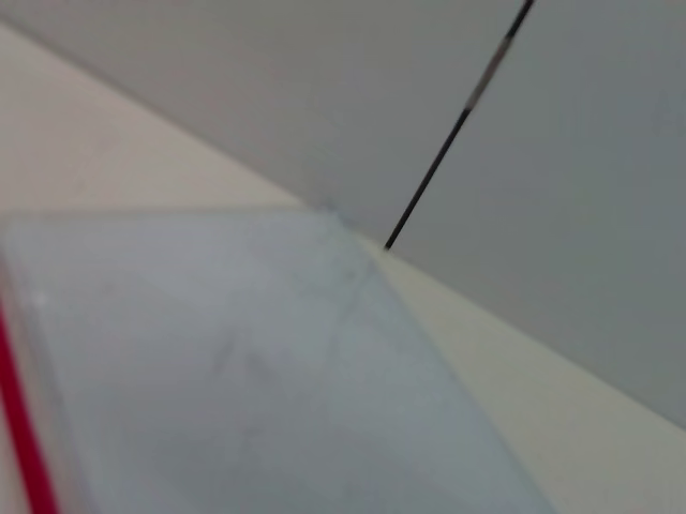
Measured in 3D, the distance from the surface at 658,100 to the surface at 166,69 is 313 mm.
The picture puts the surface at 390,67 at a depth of 390 mm.
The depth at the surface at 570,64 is 352 mm.
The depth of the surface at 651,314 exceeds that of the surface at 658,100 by 66 mm.
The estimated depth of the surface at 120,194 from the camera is 390 mm.
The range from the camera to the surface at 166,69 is 454 mm.
